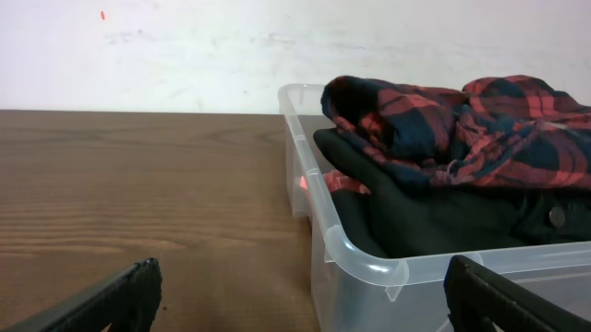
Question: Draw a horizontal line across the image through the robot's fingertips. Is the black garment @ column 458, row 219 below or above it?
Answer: Above.

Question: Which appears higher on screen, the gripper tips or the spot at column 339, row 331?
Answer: The gripper tips.

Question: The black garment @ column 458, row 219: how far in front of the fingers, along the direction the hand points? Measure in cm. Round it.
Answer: Roughly 11cm.

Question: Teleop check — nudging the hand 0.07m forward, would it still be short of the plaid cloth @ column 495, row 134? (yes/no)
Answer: Yes.

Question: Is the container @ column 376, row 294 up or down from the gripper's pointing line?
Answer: Down.

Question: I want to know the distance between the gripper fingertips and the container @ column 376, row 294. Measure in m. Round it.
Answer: Roughly 0.10m.

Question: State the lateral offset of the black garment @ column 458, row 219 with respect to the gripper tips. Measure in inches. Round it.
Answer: 5in to the right.

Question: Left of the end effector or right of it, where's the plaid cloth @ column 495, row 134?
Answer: Right.

